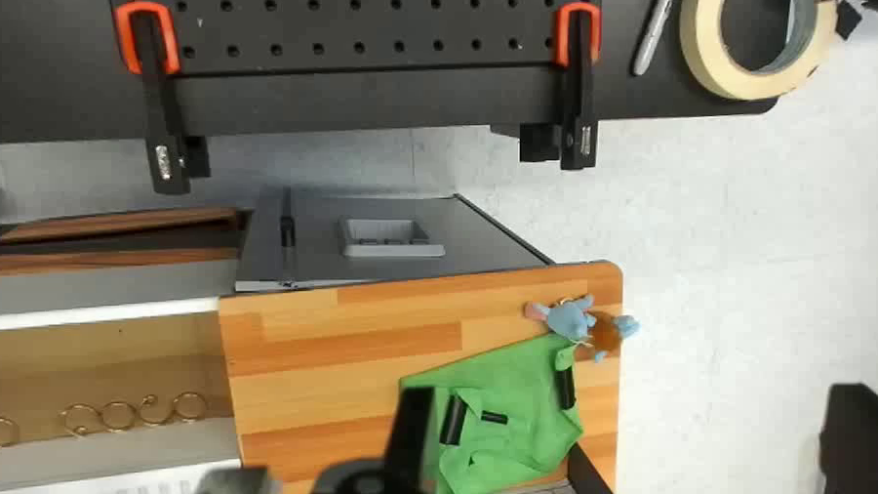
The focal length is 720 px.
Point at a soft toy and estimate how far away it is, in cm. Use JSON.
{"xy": [597, 330], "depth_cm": 73.7}
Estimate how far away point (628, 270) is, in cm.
137.1
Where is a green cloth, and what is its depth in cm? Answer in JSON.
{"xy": [501, 379], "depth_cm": 73.3}
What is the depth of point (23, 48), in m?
0.559
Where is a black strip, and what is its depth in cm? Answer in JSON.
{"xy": [454, 418], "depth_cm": 72.8}
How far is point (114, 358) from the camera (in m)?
0.730
